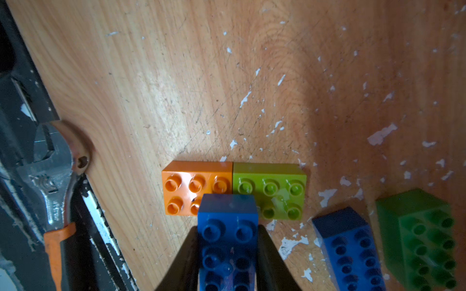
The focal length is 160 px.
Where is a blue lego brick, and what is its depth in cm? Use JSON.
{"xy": [343, 231], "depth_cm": 11.2}
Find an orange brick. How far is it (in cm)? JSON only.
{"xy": [190, 179], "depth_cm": 11.1}
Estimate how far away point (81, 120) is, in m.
0.125
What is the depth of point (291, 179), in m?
0.108
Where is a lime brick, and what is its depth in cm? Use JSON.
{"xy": [275, 182], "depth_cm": 10.8}
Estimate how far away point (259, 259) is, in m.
0.070
